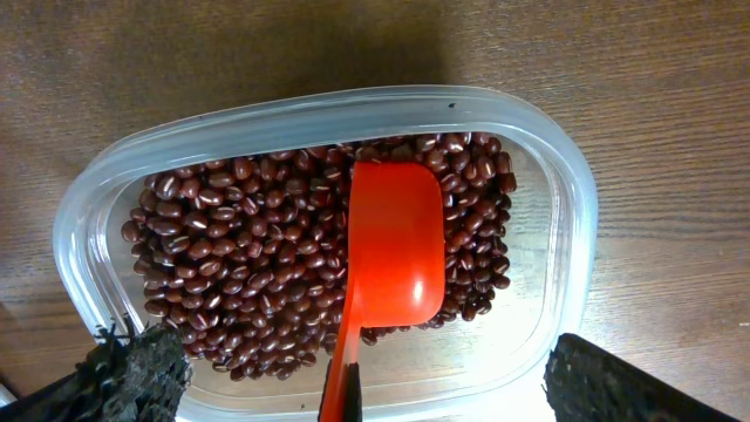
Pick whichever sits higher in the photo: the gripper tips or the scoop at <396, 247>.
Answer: the scoop at <396, 247>
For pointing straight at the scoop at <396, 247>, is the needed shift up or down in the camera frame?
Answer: up
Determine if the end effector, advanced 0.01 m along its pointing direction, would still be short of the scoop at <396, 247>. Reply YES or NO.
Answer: YES
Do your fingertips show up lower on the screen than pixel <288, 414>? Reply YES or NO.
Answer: NO
